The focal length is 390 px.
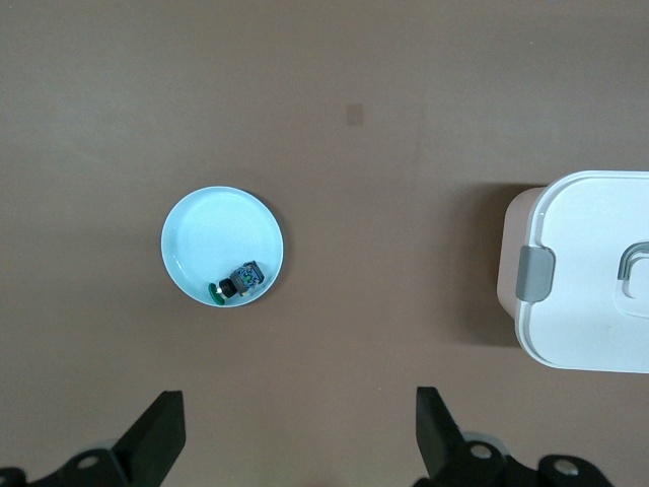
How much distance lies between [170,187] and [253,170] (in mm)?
129

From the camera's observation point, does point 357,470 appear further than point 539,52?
Yes

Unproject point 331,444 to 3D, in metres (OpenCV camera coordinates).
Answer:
(0.006, 0.335, 0.665)

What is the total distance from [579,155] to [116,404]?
836 millimetres

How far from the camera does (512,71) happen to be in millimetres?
554

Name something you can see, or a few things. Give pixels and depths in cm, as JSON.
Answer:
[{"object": "plate", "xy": [217, 238], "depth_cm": 60.3}]

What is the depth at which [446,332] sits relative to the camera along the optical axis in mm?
624

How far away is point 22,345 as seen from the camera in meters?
0.647

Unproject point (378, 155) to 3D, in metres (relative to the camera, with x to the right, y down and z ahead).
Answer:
(0.075, -0.136, 0.579)

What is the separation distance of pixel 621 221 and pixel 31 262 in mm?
827

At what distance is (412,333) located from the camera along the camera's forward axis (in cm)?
62.6

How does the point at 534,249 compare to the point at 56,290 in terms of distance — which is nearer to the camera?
the point at 534,249

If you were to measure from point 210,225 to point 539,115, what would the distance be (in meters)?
0.512

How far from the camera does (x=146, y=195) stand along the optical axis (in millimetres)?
598

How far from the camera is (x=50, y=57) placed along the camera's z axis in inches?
22.30

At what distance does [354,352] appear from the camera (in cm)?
63.4

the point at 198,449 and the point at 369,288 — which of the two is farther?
the point at 198,449

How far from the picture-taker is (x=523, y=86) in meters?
0.557
